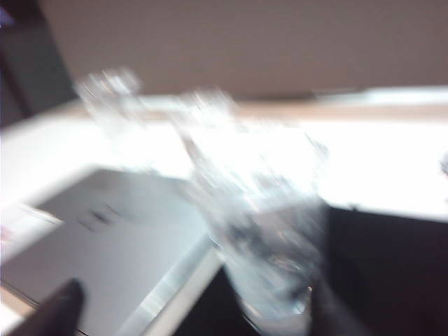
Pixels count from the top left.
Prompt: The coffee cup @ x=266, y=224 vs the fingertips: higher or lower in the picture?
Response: Higher.

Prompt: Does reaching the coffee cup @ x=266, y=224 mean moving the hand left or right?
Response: Right.

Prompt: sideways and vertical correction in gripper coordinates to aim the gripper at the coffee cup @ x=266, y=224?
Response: Right 2.9 centimeters and down 3.8 centimeters.

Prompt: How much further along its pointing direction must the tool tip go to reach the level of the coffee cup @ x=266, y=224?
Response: 7.3 centimeters.

